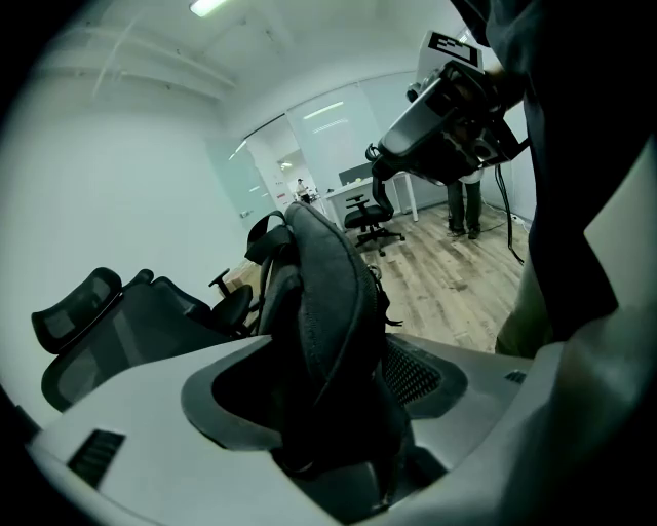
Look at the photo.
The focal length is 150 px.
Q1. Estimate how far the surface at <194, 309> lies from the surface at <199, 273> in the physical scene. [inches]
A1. About 41 inches

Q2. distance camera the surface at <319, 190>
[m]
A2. About 2.68 meters

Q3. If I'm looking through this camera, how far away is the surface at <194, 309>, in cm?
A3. About 64 centimeters

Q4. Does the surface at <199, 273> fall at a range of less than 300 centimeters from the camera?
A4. Yes

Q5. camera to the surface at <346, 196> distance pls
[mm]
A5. About 2425 millimeters

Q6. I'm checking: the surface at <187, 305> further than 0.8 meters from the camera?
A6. Yes

